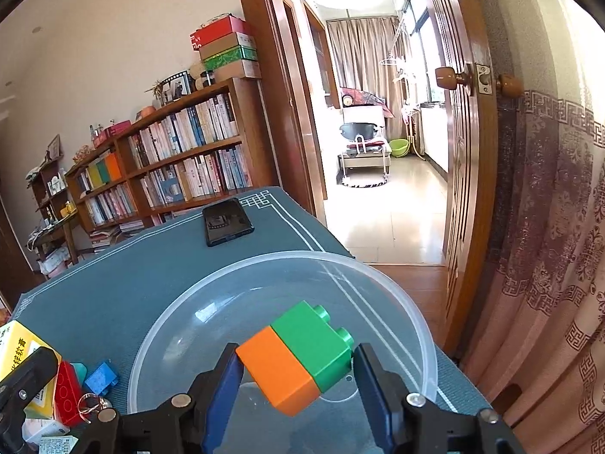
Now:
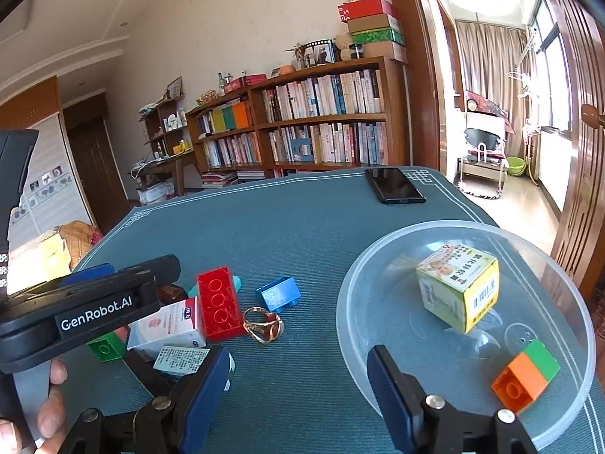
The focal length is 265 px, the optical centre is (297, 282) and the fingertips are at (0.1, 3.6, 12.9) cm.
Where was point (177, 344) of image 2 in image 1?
[48, 434]
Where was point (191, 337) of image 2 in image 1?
[55, 426]
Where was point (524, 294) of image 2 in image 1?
[356, 314]
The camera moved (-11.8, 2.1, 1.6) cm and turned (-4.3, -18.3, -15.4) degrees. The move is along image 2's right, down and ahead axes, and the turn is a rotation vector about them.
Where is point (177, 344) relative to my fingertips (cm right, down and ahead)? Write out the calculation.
In image 1: (48, 434)
Lens distortion: too large to triangulate
Depth: about 20.9 cm
Right of the camera: about -10.4 cm
Down from the camera: about 5.4 cm
Offset = (right, down, depth) - fingertips = (-10.4, 5.4, 20.9) - (0.1, 3.6, 12.9) = (-10.5, 1.8, 8.0) cm
Is that point where the fingertips would close? no
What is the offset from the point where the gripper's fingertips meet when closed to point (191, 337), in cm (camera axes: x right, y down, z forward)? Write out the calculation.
In image 1: (55, 426)
Lens distortion: too large to triangulate
Depth: about 21.0 cm
Right of the camera: about -9.1 cm
Down from the camera: about 4.7 cm
Offset = (right, down, depth) - fingertips = (-9.1, 4.7, 21.0) - (0.1, 3.6, 12.9) = (-9.2, 1.1, 8.1) cm
Is that point where the fingertips would close? no
